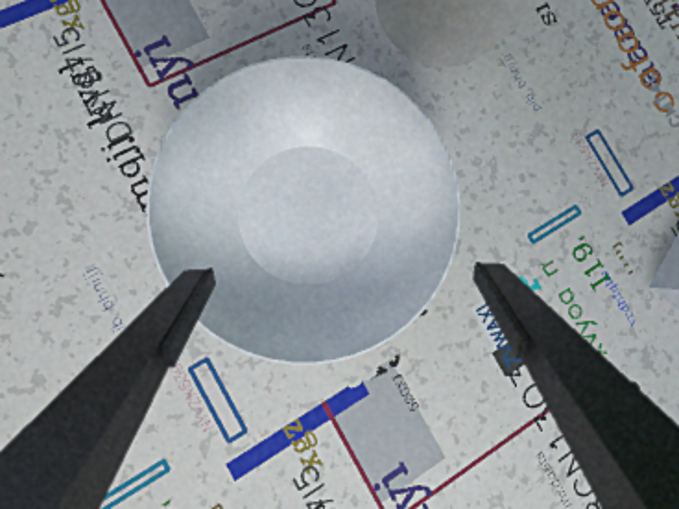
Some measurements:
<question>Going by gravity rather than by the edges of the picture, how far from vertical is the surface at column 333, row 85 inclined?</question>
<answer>32°</answer>
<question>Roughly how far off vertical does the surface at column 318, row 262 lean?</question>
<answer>90°</answer>
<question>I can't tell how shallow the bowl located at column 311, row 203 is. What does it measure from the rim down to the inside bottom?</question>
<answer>1.5 inches</answer>
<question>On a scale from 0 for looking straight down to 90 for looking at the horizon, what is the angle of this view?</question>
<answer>5°</answer>
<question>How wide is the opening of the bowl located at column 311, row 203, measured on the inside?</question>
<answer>5.5 inches</answer>
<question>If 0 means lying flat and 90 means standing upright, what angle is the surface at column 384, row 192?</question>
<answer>34°</answer>
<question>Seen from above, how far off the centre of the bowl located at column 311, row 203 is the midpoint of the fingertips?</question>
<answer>1.3 inches</answer>
